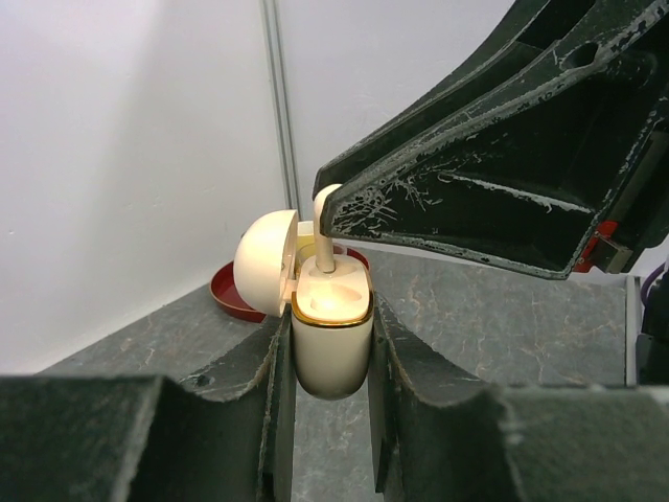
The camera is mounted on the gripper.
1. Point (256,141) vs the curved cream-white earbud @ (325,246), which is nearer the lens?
curved cream-white earbud @ (325,246)
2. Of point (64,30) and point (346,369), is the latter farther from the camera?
no
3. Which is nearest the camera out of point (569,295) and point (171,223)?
point (569,295)
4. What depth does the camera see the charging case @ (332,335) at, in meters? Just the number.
0.113
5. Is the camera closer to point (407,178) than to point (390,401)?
no
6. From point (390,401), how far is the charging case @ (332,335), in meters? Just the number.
0.035
